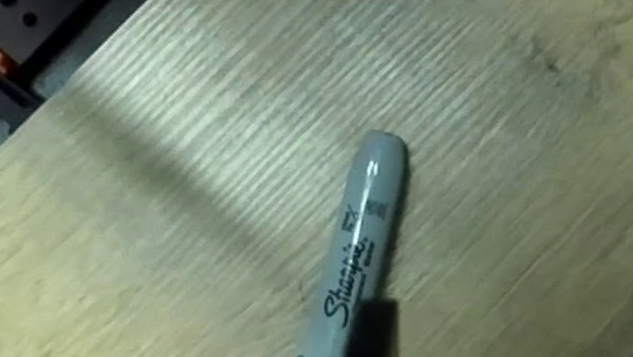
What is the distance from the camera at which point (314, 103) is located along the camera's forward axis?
1.103 ft

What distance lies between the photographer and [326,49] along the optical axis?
338 mm

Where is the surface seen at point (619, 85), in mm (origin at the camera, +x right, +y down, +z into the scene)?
(115, -36, 315)

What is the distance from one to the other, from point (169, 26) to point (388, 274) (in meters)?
0.13

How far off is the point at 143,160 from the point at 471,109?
128 millimetres

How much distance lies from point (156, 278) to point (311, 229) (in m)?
0.06

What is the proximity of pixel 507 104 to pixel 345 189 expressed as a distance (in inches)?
2.74

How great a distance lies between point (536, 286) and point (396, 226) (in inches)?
2.27

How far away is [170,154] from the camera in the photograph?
1.131 feet

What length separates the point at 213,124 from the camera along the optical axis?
0.34 metres

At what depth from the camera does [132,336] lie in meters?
0.34

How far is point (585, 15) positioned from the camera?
0.32 metres

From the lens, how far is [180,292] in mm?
338

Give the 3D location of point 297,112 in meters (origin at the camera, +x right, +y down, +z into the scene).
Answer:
(-0.006, -0.025, 0.337)

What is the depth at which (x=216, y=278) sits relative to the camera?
33.5cm

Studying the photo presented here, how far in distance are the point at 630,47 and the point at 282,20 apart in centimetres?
13.4

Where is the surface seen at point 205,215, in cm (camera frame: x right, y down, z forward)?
(-4.1, 1.5, 33.9)

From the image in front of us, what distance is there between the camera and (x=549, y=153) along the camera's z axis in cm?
31.6
